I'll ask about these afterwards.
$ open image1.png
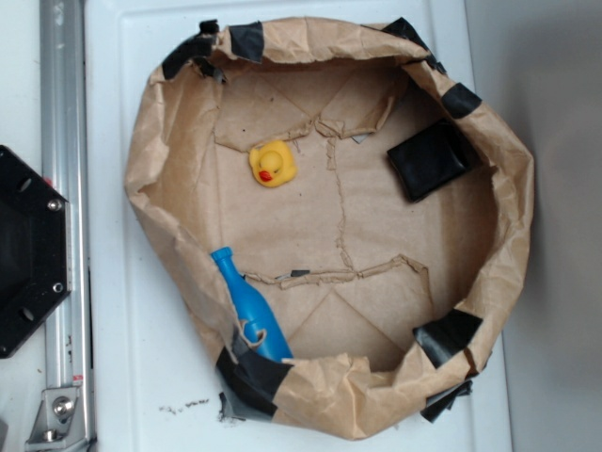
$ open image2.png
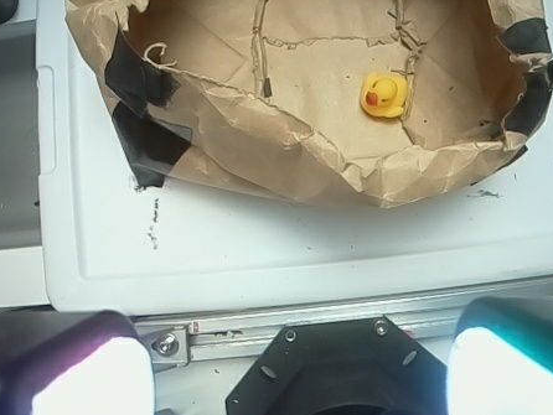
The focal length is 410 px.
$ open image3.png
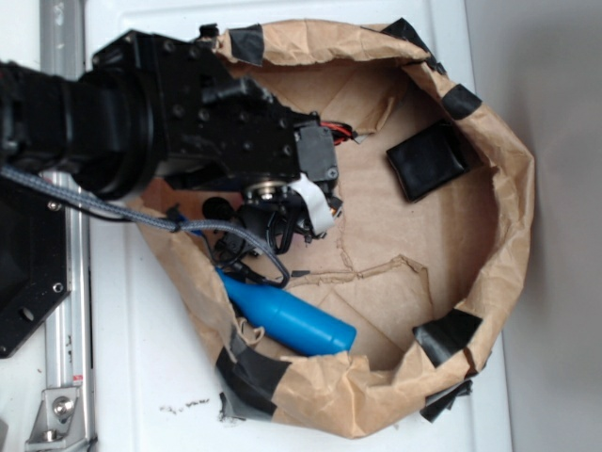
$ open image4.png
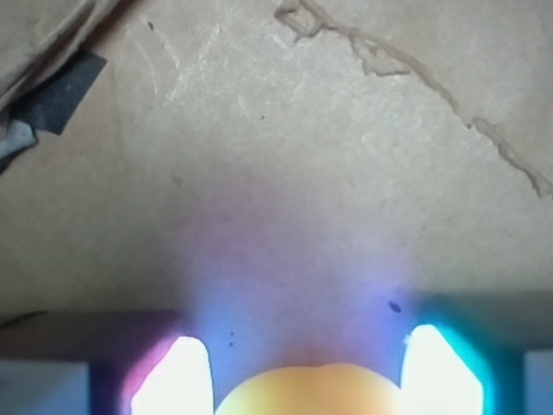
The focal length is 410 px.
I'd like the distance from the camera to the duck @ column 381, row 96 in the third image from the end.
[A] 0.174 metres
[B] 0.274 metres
[B] 0.274 metres

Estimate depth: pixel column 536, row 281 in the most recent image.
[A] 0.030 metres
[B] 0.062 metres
[B] 0.062 metres

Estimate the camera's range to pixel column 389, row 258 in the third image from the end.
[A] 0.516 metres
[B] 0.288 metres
[B] 0.288 metres

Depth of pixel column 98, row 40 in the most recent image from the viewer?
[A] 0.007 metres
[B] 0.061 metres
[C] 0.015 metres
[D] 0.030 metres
[B] 0.061 metres

